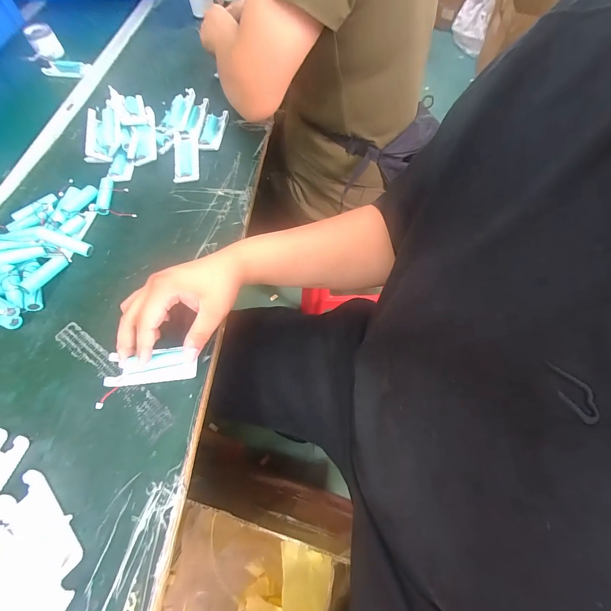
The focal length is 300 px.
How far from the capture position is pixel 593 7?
0.169 meters

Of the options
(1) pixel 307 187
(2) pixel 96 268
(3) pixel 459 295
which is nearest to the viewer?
(3) pixel 459 295

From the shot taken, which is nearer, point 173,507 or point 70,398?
point 173,507

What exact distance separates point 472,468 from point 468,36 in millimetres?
2418

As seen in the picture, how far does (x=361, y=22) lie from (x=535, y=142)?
0.355 m

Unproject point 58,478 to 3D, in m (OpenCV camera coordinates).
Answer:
(-0.254, 0.178, 0.312)

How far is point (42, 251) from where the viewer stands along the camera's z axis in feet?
1.403

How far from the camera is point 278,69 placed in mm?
434

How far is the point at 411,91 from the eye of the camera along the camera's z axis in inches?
20.39

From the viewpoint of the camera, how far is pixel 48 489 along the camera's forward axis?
1.004 ft

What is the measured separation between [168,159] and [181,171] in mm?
57

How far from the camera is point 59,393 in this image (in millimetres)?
355

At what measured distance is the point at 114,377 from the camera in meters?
0.350

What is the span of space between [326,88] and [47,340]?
548 mm

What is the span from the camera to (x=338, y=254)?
405mm

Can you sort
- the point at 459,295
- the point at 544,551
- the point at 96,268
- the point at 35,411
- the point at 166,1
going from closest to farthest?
1. the point at 544,551
2. the point at 459,295
3. the point at 35,411
4. the point at 96,268
5. the point at 166,1

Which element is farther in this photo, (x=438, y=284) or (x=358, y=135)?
(x=358, y=135)

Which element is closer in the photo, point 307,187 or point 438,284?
point 438,284

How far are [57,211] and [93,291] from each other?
14.4 centimetres

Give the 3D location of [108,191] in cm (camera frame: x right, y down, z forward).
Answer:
(-32.0, -18.4, 49.0)

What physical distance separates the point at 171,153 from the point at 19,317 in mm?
340

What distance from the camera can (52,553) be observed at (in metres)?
0.276

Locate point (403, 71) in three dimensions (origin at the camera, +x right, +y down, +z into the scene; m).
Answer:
(0.158, -0.378, 0.489)
